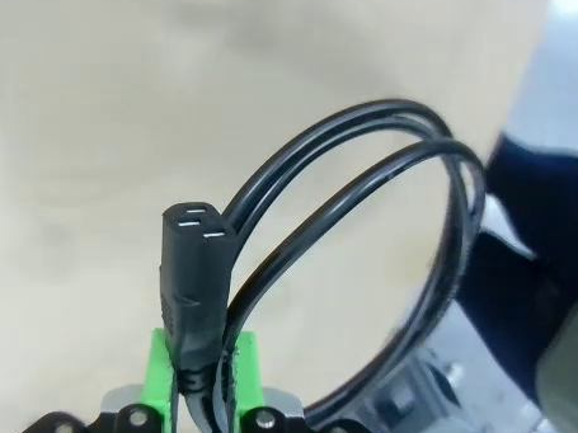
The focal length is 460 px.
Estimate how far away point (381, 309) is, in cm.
39.4
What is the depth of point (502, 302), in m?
0.64
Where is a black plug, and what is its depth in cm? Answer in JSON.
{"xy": [198, 254], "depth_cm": 11.1}
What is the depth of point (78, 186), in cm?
30.0
